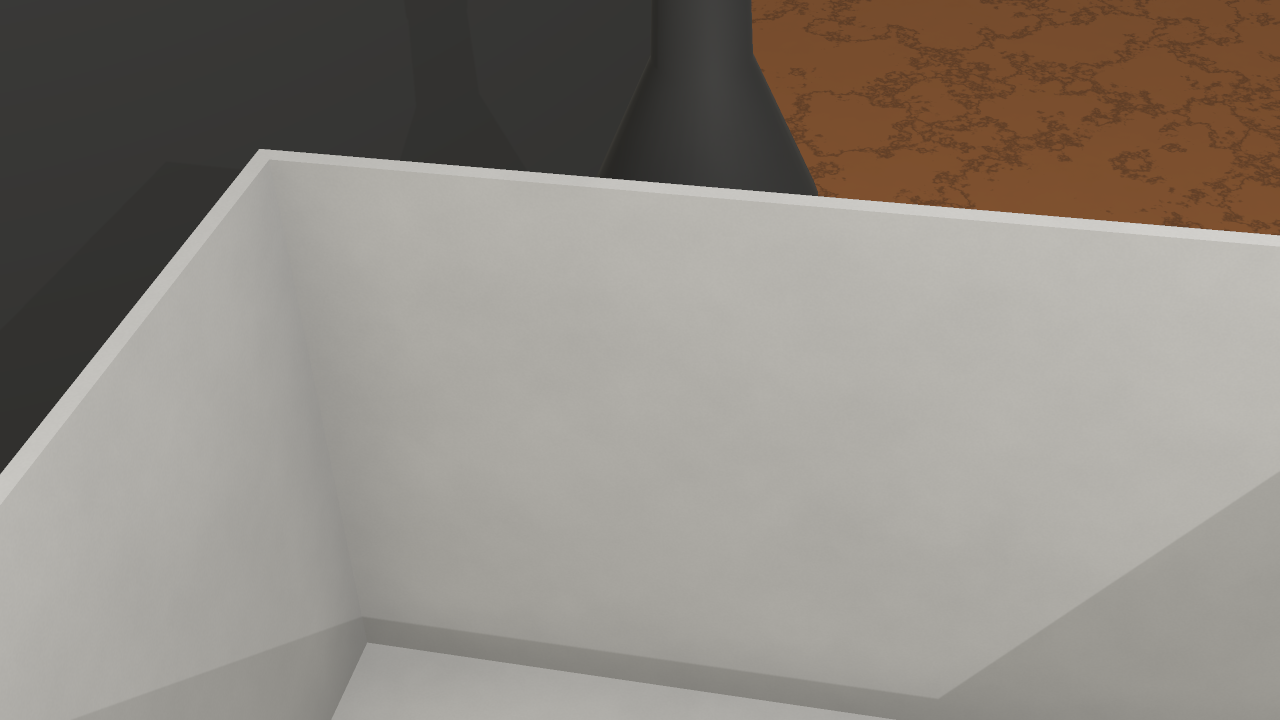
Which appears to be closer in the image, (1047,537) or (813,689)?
(1047,537)

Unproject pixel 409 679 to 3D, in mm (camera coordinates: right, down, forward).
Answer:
(-88, 122, 601)

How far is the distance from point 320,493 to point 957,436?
221 millimetres

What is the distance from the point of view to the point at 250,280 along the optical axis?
480mm

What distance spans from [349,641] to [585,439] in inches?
5.53

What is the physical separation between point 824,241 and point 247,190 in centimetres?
17.2

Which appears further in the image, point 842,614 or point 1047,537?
point 842,614

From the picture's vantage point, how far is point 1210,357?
45.5 centimetres

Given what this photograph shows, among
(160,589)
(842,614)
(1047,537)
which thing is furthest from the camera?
(842,614)

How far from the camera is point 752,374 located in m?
0.49

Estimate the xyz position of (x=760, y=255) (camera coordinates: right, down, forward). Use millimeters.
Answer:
(36, -31, 467)

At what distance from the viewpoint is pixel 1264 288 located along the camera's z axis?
0.44 m

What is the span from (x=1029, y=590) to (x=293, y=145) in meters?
0.52

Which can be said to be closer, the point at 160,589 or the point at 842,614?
the point at 160,589

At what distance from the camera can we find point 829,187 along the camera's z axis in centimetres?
242.3

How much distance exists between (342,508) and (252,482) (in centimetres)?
7.9

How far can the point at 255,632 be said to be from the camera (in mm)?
511

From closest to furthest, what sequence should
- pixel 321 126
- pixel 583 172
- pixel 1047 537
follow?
1. pixel 1047 537
2. pixel 321 126
3. pixel 583 172

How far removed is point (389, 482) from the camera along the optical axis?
0.56 metres

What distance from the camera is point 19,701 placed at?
0.38 m

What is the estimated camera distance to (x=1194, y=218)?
7.616 ft

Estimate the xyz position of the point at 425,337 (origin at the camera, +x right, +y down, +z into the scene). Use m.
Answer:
(-0.070, -0.007, 0.515)

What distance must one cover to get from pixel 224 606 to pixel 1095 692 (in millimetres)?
295
